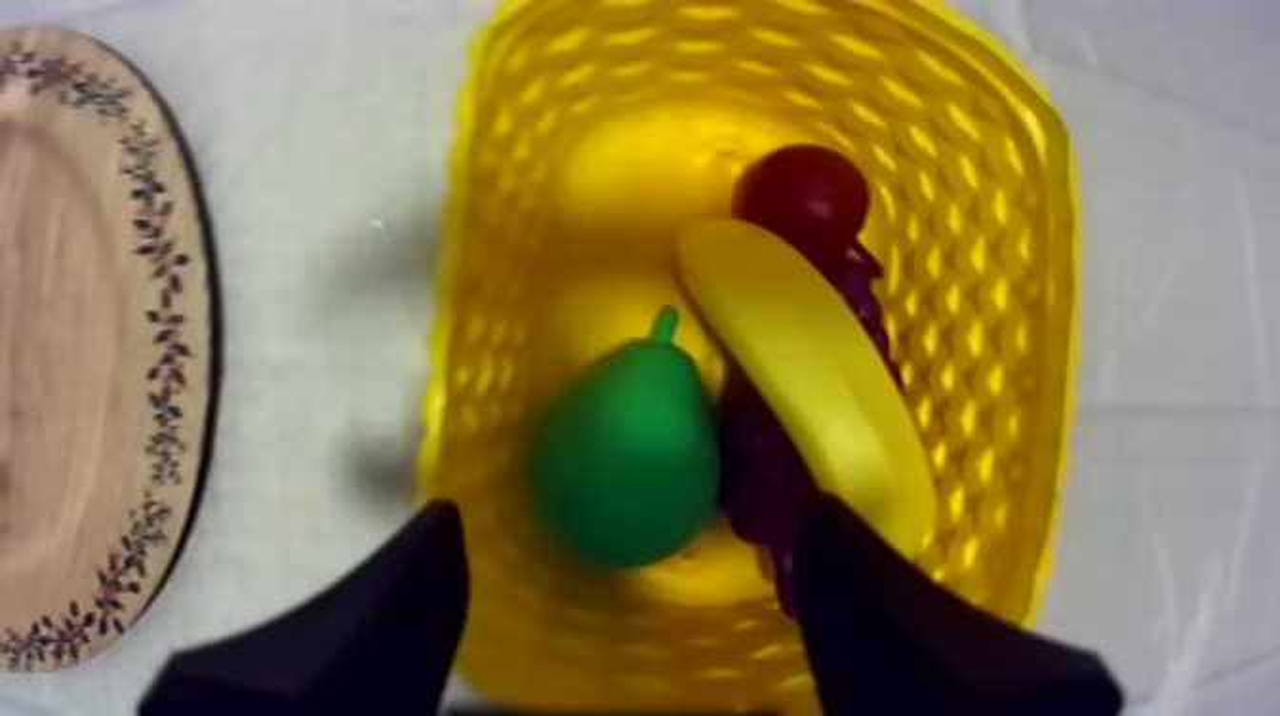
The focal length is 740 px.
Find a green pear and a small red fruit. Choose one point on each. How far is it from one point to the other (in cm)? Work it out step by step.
Green pear: pixel (621, 457), depth ≈ 20.9 cm
Small red fruit: pixel (800, 189), depth ≈ 24.0 cm
Gap in the image plane ≈ 10.3 cm
Depth gap = 24.0 − 20.9 = 3.1 cm
Straight-line distance = √(gap in the image plane² + depth gap²) = √(10.3² + 3.1²) = 10.8 cm
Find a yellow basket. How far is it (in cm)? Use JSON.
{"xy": [1039, 286], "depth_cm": 20.9}
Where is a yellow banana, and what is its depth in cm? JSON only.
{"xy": [810, 391], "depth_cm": 20.3}
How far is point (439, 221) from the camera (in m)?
0.262
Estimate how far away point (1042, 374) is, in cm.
20.5
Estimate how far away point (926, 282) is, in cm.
25.9
